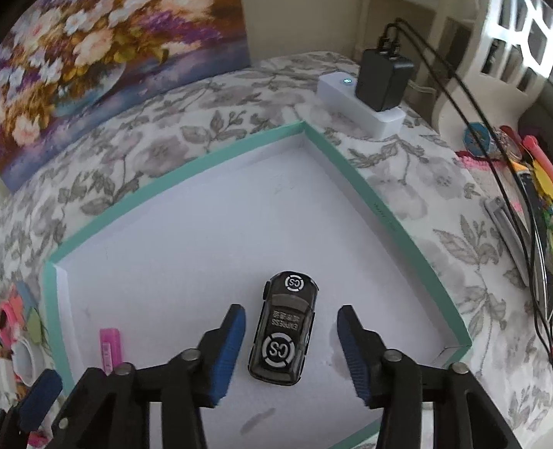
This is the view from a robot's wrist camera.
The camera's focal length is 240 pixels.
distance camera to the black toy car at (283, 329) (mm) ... 120
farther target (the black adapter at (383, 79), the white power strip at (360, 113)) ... white power strip
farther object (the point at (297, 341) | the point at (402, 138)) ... point at (402, 138)
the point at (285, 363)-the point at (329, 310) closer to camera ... point at (285, 363)
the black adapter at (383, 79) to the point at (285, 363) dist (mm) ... 255
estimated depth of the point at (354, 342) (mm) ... 80
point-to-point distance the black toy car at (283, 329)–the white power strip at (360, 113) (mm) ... 237
